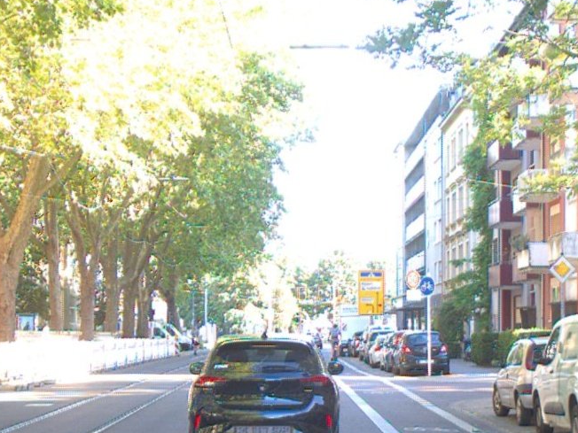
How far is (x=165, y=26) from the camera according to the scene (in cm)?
4926

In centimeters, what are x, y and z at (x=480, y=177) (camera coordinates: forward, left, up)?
(7482, -996, 193)

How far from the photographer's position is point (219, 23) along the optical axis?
5224 cm

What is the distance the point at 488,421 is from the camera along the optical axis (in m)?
25.0

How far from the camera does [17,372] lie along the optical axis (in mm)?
45141

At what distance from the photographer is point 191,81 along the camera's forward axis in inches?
1785

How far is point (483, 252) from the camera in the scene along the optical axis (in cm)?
7402

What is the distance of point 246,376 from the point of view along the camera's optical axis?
594 inches

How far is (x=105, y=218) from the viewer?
76.7 metres

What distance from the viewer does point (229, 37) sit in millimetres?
51287

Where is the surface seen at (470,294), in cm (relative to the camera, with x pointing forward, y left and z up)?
(7316, -932, -382)
